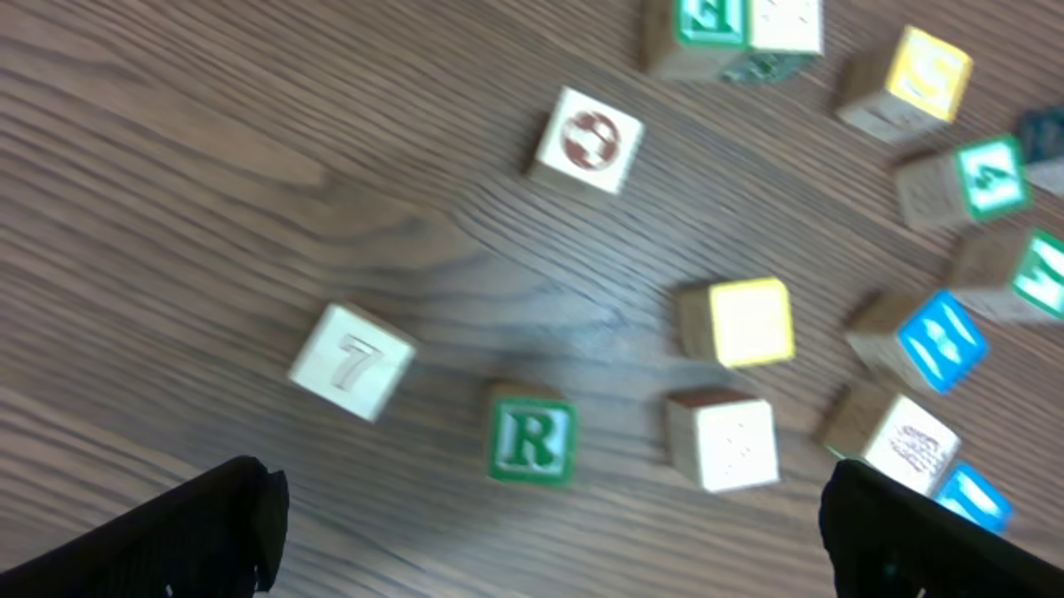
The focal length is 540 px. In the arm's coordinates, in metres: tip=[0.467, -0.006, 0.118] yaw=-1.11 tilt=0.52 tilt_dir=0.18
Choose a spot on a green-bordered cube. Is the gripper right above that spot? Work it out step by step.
Green-bordered cube: pixel (961, 188)
Spot straight below the gripper: (486, 408)
Error right in the image ~ 0.189 m
Error up in the image ~ 0.087 m
Image right, in the arm's axes = (cos(yaw), sin(yaw)) = (cos(-1.11), sin(-1.11)) = (0.445, -0.896)
Image up, in the arm's axes = (-sin(yaw), cos(yaw)) = (0.896, 0.445)
Move = error right * image right + error up * image up = 0.189 * (0.445, -0.896) + 0.087 * (0.896, 0.445) = (0.162, -0.131) m
Target = tip + move = (0.467, -0.006) + (0.162, -0.131) = (0.629, -0.137) m
Distance to move = sqrt(0.162**2 + (-0.131)**2) = 0.208 m
Lined up (within 0.02 m)? 0.208 >= 0.02, so no
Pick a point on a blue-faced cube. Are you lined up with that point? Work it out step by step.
Blue-faced cube: pixel (918, 341)
Spot straight below the gripper: (486, 408)
Error right in the image ~ 0.168 m
Error up in the image ~ 0.025 m
Image right, in the arm's axes = (cos(yaw), sin(yaw)) = (cos(-1.11), sin(-1.11)) = (0.445, -0.896)
Image up, in the arm's axes = (-sin(yaw), cos(yaw)) = (0.896, 0.445)
Move = error right * image right + error up * image up = 0.168 * (0.445, -0.896) + 0.025 * (0.896, 0.445) = (0.097, -0.139) m
Target = tip + move = (0.467, -0.006) + (0.097, -0.139) = (0.564, -0.145) m
Distance to move = sqrt(0.097**2 + (-0.139)**2) = 0.169 m
Lined up (within 0.02 m)? 0.169 >= 0.02, so no
